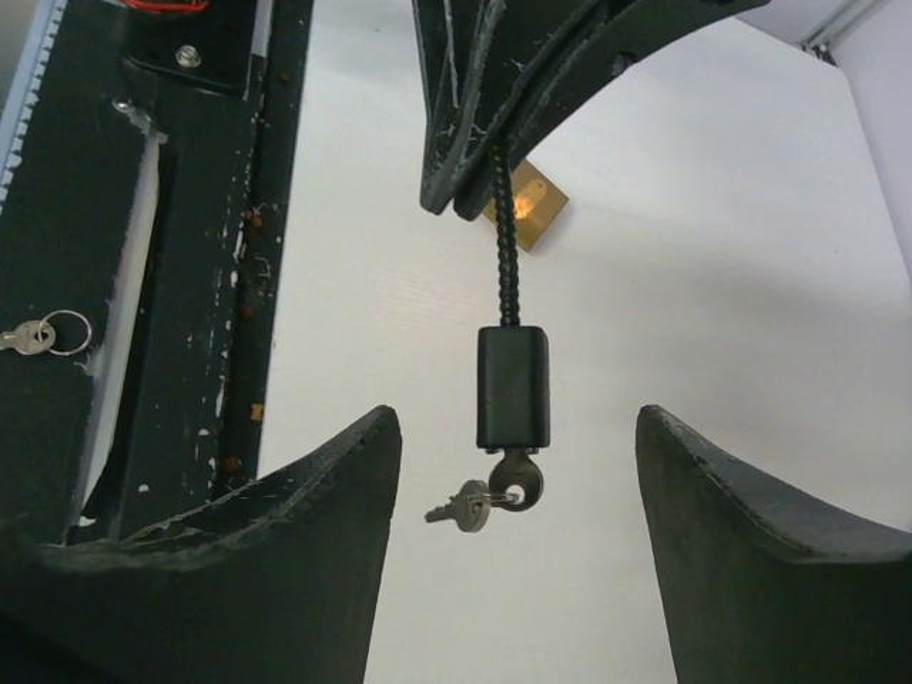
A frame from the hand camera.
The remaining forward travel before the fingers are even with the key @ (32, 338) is 11 cm.
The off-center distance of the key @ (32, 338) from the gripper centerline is 24 cm left.
